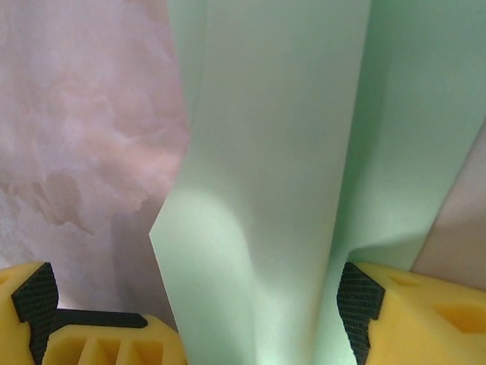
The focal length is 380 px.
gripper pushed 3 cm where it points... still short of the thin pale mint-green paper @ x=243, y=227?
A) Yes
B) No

B) No

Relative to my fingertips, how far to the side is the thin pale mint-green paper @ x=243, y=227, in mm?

12 mm right

